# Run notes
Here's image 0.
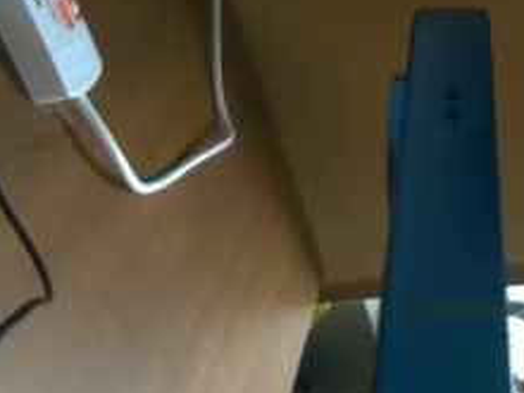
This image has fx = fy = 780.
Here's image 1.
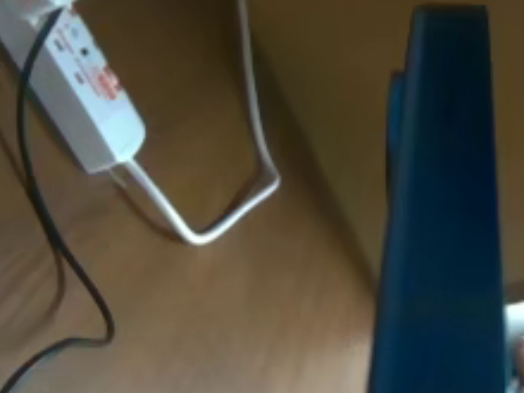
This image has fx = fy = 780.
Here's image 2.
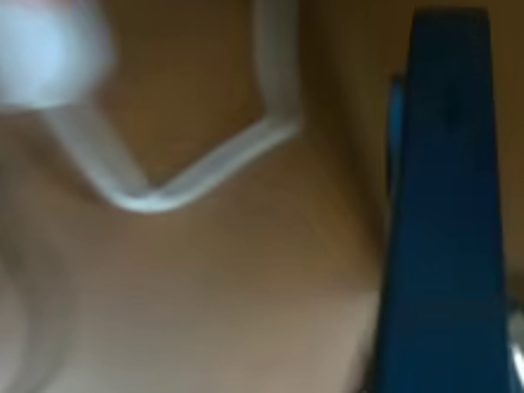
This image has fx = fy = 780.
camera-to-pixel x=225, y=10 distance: 59.8 cm.
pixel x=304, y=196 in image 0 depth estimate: 98.6 cm.
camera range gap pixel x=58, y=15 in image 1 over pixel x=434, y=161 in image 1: 43.0 cm.
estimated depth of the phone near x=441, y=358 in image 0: 8.1 cm.
